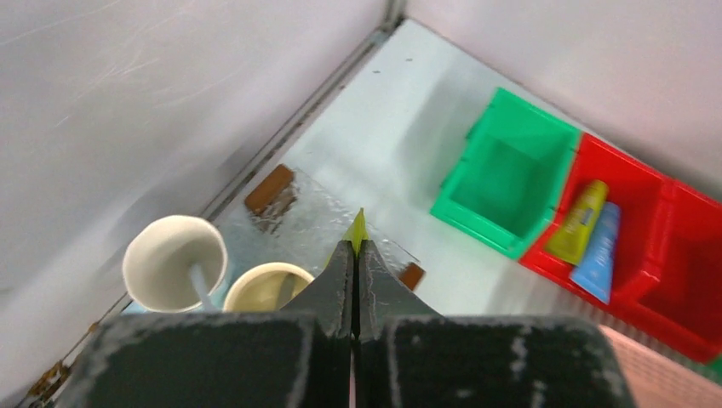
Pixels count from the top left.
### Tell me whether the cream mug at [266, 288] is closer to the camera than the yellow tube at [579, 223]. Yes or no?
yes

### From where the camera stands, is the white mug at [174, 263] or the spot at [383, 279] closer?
spot at [383, 279]

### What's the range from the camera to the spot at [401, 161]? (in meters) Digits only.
0.501

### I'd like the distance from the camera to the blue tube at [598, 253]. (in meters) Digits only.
0.434

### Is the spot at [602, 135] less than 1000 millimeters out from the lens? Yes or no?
yes

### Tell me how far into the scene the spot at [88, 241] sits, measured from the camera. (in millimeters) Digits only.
334

